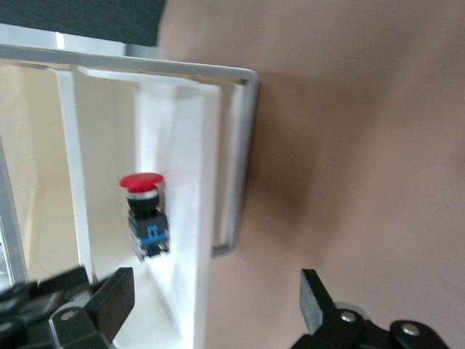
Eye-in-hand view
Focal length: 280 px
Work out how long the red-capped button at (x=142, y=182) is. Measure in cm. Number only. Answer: 4.3
